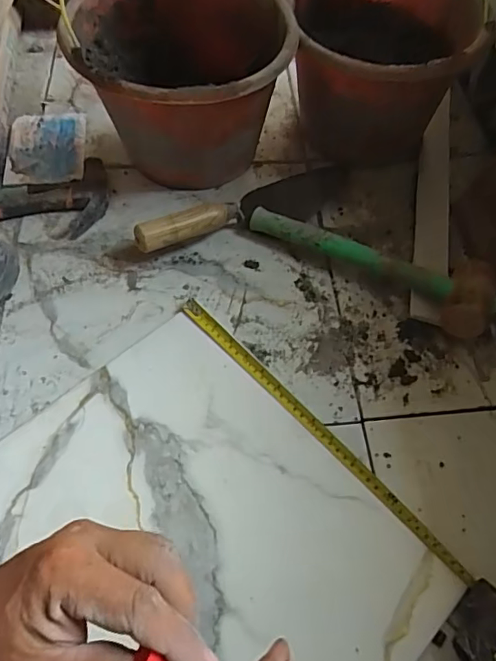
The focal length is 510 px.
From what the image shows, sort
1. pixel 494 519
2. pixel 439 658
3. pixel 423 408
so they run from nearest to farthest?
pixel 439 658 → pixel 494 519 → pixel 423 408

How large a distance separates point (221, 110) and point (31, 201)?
11.65 inches

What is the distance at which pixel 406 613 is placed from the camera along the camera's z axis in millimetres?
467

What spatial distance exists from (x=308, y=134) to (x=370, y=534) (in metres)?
0.528

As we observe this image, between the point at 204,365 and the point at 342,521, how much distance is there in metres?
0.212

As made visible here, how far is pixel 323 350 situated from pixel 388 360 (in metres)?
0.077

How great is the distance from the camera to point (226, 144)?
24.61 inches

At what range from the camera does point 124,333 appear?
1.978 feet

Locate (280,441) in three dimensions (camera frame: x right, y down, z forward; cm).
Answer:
(3.3, 11.3, 53.2)

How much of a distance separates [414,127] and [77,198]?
474mm

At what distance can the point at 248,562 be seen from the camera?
1.591ft

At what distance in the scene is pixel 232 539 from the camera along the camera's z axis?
49.2cm

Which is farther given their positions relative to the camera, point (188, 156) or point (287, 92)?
point (287, 92)

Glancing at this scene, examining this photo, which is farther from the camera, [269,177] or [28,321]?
[269,177]

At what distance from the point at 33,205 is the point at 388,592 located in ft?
1.988

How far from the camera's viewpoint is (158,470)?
1.699 ft

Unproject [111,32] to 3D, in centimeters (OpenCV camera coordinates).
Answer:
(-18.7, -40.8, 66.8)

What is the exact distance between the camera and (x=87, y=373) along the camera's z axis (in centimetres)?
57.5

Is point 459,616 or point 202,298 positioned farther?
point 202,298

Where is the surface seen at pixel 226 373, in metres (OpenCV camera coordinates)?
(-0.023, 0.046, 0.568)

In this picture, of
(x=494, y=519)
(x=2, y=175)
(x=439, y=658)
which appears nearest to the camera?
(x=439, y=658)

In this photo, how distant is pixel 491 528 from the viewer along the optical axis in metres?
0.513

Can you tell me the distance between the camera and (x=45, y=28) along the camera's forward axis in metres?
0.911
